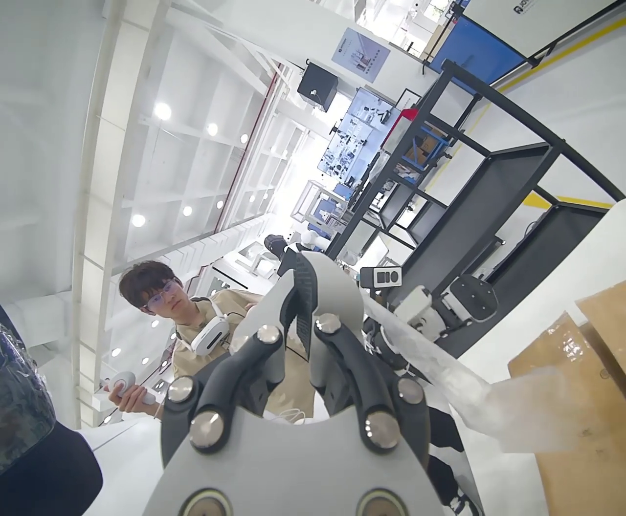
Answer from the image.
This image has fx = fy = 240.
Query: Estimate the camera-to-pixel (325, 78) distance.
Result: 346.9 centimeters.
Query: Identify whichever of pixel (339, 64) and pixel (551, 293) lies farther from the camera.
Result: Pixel (339, 64).
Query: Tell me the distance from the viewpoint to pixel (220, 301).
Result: 101.0 centimeters.
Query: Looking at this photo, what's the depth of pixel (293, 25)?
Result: 308.3 centimeters.
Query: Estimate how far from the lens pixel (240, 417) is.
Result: 6.4 centimeters.
